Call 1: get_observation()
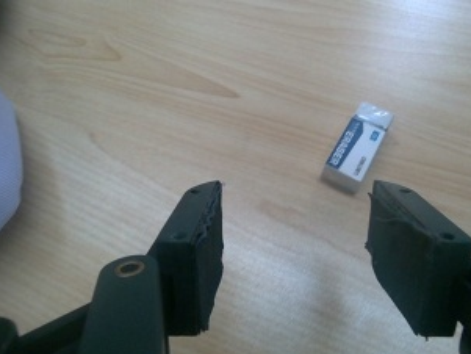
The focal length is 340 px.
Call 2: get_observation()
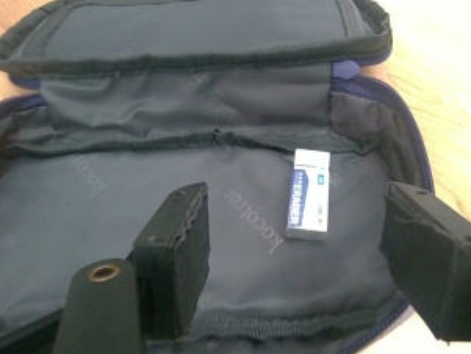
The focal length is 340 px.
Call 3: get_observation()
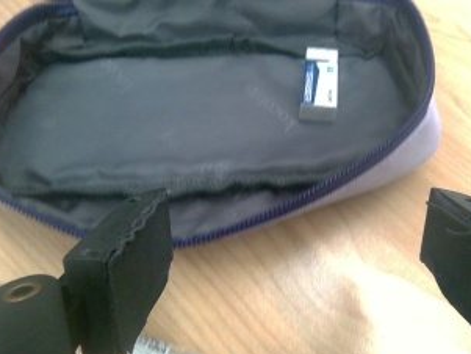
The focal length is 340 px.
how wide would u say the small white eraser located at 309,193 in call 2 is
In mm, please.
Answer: 16
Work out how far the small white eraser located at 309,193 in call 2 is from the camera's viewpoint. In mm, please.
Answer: 154
